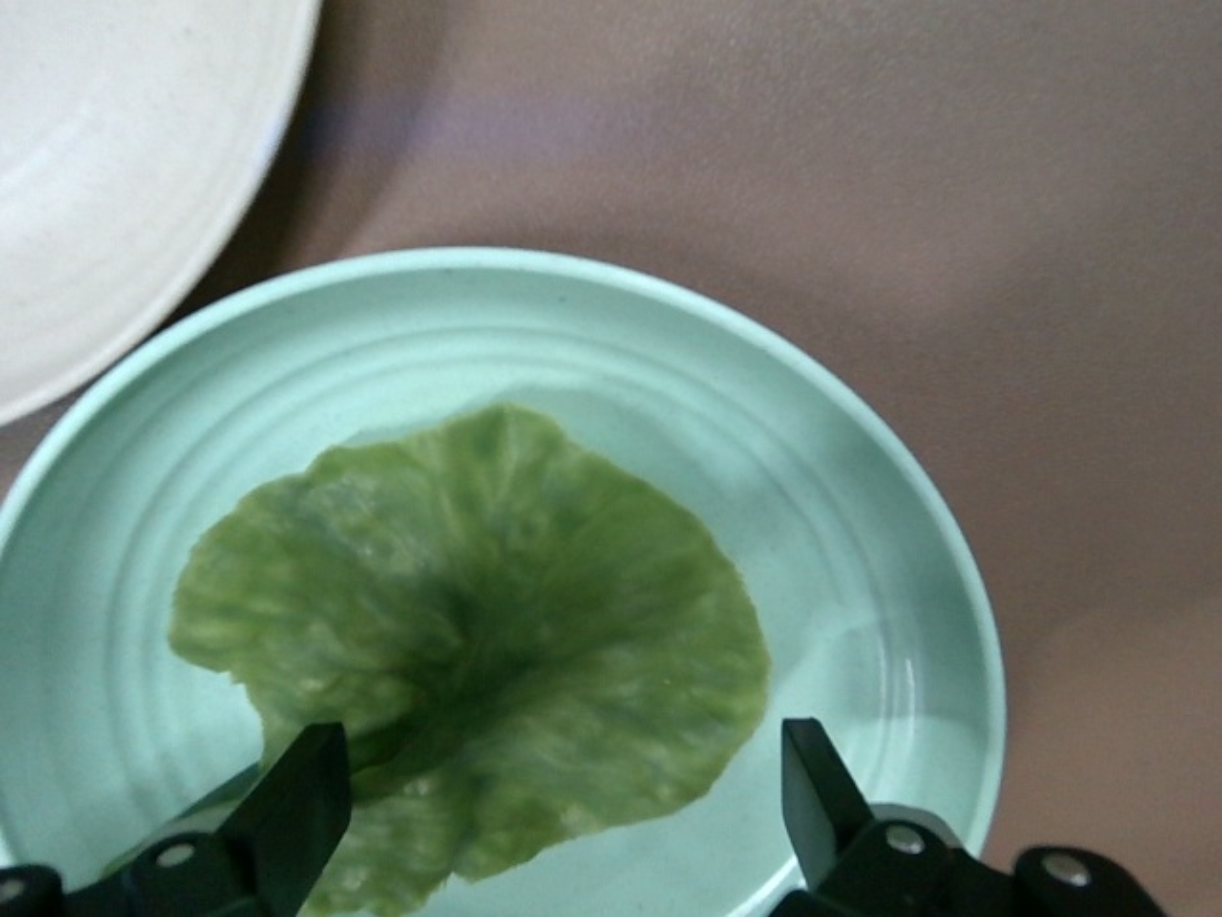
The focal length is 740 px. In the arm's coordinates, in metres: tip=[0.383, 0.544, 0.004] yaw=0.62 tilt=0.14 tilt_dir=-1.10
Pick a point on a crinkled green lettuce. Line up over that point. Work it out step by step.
Crinkled green lettuce: pixel (527, 635)
Going straight down, the gripper lands at: (567, 730)
Offset right in the image ≈ -0.006 m
Offset up in the image ≈ 0.028 m
Image right, in the arm's axes = (cos(yaw), sin(yaw)) = (cos(0.62), sin(0.62)) = (0.814, 0.581)
Image up, in the arm's axes = (-sin(yaw), cos(yaw)) = (-0.581, 0.814)
Move = offset right · image right + offset up · image up = -0.006 · (0.814, 0.581) + 0.028 · (-0.581, 0.814) = (-0.021, 0.019) m
Target = tip + move = (0.383, 0.544) + (-0.021, 0.019) = (0.362, 0.563) m
Distance to move = √((-0.021)² + 0.019²) = 0.028 m
Lined up to begin with (within 0.02 m)? 0.028 ≥ 0.02, so no
